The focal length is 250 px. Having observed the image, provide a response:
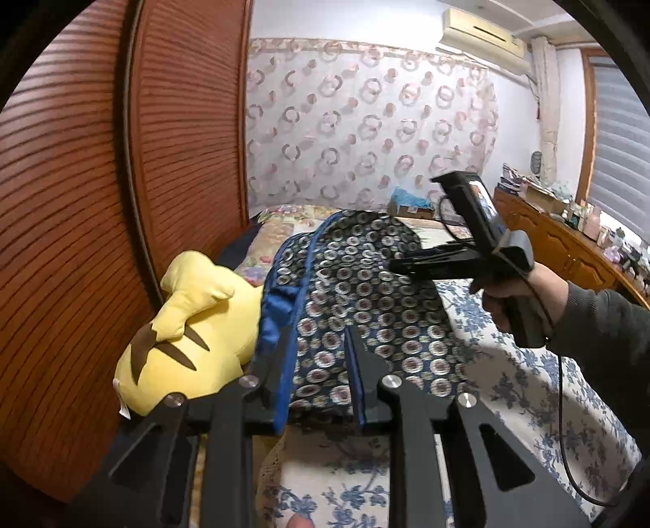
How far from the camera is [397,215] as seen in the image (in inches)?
73.45

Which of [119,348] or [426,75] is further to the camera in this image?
[426,75]

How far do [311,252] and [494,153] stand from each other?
237.5 centimetres

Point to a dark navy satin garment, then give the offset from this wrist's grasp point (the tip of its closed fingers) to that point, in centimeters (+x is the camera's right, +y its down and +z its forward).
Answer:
[366, 292], offset (4.6, -1.1, 12.8)

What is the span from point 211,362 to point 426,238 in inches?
46.72

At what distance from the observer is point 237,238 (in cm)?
107.6

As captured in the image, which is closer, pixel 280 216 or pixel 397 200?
pixel 280 216

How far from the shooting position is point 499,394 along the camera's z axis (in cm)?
20.4

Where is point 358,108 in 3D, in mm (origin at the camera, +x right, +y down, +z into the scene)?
(280, -1265, 1657)

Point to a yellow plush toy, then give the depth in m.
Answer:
(183, 345), 0.350 m

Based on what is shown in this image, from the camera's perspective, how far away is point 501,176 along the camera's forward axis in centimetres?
181.4

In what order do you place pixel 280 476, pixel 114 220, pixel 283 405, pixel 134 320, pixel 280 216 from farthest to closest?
1. pixel 280 216
2. pixel 134 320
3. pixel 114 220
4. pixel 280 476
5. pixel 283 405

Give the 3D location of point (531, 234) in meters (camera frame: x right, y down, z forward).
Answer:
(1.607, -0.266, 1.405)

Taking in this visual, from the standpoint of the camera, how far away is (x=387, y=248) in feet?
1.06

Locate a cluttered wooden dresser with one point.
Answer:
(569, 243)

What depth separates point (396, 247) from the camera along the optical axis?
327 millimetres

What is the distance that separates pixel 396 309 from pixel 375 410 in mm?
174

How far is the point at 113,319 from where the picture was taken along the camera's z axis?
1.333ft

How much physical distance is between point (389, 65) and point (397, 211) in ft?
4.08

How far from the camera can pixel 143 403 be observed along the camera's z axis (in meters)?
0.26
